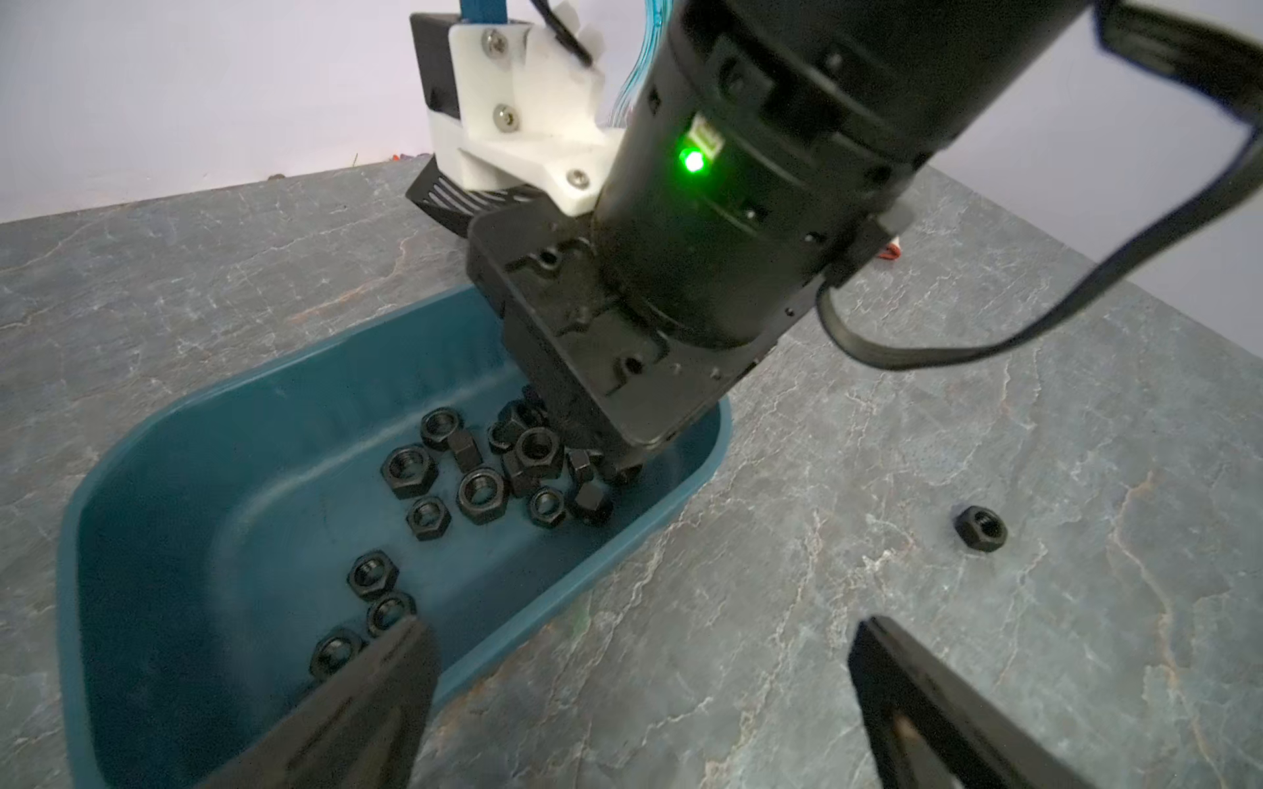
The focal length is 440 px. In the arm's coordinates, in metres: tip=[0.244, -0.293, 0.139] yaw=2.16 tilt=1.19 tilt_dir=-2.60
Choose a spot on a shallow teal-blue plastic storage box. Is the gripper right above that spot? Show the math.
Shallow teal-blue plastic storage box: at (221, 519)
Going straight down, the gripper lands at: (607, 721)
Offset right in the picture ≈ -0.190 m
Offset up in the picture ≈ 0.073 m
Picture right, in the arm's axes = (cos(yaw), sin(yaw)) = (cos(2.16), sin(2.16)) = (-0.556, 0.831)
Picture up, in the arm's axes = (-sin(yaw), cos(yaw)) = (-0.831, -0.556)
Move = offset right × picture right + offset up × picture up = -0.190 × (-0.556, 0.831) + 0.073 × (-0.831, -0.556) = (0.045, -0.198) m
Target = tip + move = (0.244, -0.293) + (0.045, -0.198) = (0.289, -0.491) m
Distance to move = √(0.045² + (-0.198)²) = 0.203 m
Lined up (within 0.02 m)? 0.203 ≥ 0.02, so no
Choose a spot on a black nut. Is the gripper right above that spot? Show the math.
Black nut: at (480, 494)
Going straight down, the gripper lands at: (607, 721)
Offset right in the picture ≈ -0.073 m
Offset up in the picture ≈ 0.093 m
Picture right, in the arm's axes = (cos(yaw), sin(yaw)) = (cos(2.16), sin(2.16)) = (-0.556, 0.831)
Picture up, in the arm's axes = (-sin(yaw), cos(yaw)) = (-0.831, -0.556)
Move = offset right × picture right + offset up × picture up = -0.073 × (-0.556, 0.831) + 0.093 × (-0.831, -0.556) = (-0.037, -0.112) m
Target = tip + move = (0.244, -0.293) + (-0.037, -0.112) = (0.207, -0.405) m
Distance to move = √((-0.037)² + (-0.112)²) = 0.118 m
Lined up (within 0.02 m)? 0.118 ≥ 0.02, so no
